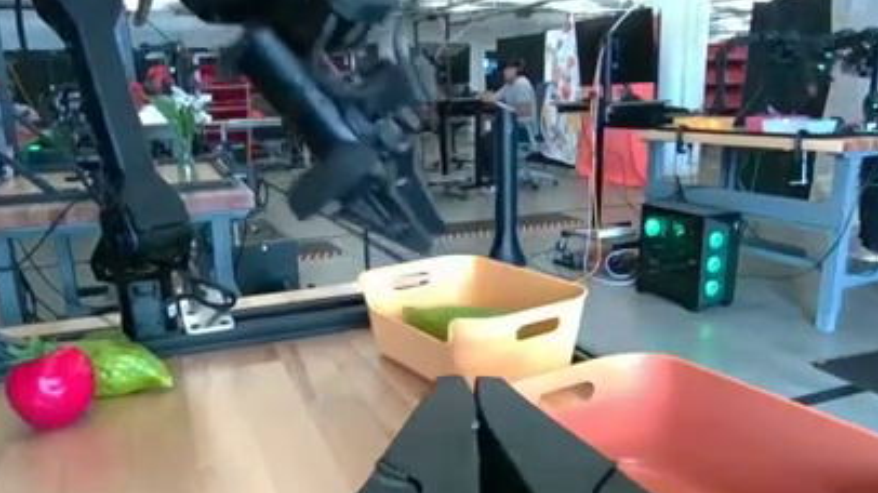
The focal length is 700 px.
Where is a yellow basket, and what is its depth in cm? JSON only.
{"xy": [515, 344], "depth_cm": 57.4}
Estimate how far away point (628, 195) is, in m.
4.958
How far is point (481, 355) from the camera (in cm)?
56.4
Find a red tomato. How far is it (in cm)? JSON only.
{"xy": [48, 385], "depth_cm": 55.9}
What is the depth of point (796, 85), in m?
3.507
